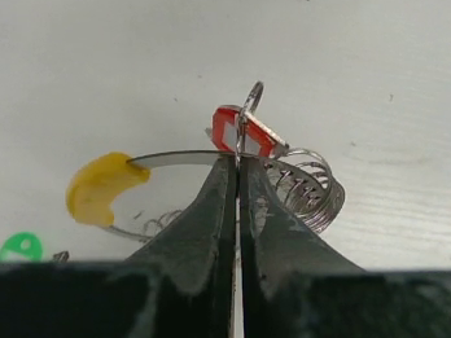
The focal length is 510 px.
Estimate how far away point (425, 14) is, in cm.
33.0
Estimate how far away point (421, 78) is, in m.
0.31
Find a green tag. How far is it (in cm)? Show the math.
Location: (23, 247)
Edges: (1, 246), (42, 246)
Apparent span = 42 − 1 = 41 px
Physical span ≈ 2.1 cm
Depth = focal length × physical span ÷ apparent span = 510 × 2.1 ÷ 41 = 26.1 cm
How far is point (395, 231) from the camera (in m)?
0.27
